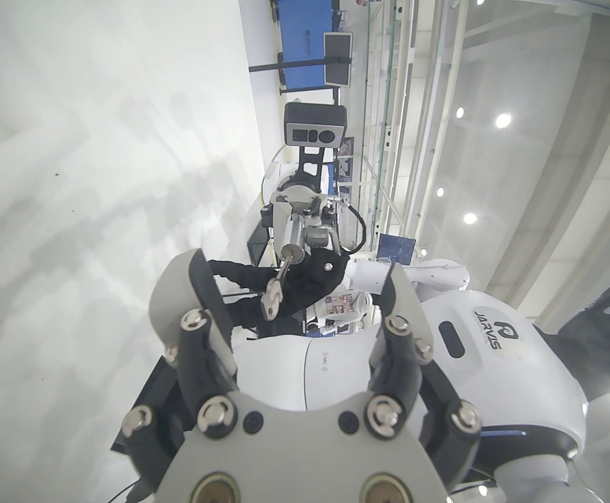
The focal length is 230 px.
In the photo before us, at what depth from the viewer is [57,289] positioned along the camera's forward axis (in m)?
0.15

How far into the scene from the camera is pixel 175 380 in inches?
2.97

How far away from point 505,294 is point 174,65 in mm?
5782

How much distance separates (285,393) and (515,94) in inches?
210.30

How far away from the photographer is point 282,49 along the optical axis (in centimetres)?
318.3

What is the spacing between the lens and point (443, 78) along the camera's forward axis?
12.379ft

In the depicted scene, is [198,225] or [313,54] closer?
[198,225]

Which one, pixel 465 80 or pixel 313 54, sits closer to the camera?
pixel 313 54

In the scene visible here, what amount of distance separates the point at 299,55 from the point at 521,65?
3.41 meters

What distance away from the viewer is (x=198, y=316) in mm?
84

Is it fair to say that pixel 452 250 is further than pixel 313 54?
Yes

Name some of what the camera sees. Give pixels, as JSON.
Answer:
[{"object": "silver key", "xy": [275, 291]}]

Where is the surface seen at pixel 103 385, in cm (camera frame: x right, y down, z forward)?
(-17.1, 10.8, 18.5)

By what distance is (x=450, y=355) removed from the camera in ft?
1.13

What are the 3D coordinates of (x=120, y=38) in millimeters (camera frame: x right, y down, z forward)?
(-174, -213, 194)

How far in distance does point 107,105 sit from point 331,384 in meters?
0.47

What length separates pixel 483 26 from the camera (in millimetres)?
3163

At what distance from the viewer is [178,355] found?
0.07 metres
